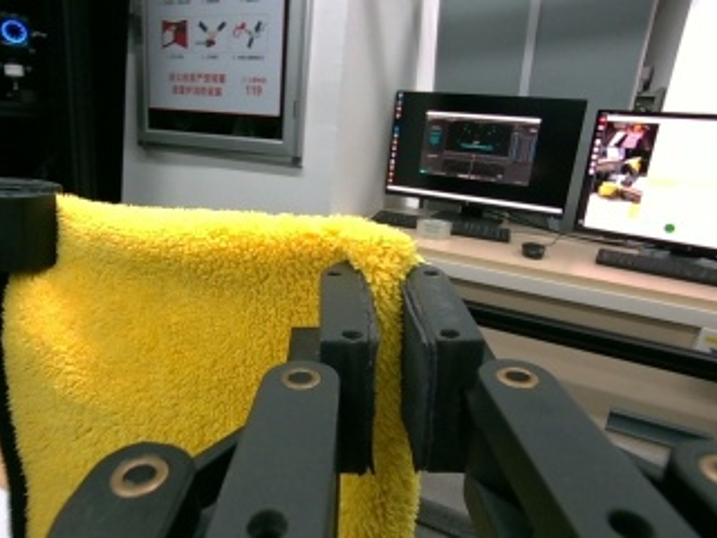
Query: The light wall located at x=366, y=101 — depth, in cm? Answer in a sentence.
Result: The distance from the camera to the light wall located at x=366, y=101 is 150 centimetres.
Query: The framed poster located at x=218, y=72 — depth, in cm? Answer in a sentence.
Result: The distance from the camera to the framed poster located at x=218, y=72 is 145 centimetres.
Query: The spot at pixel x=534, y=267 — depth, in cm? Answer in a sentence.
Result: The distance from the camera to the spot at pixel x=534, y=267 is 125 centimetres.
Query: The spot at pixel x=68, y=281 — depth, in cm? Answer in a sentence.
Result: The distance from the camera to the spot at pixel x=68, y=281 is 15 centimetres.
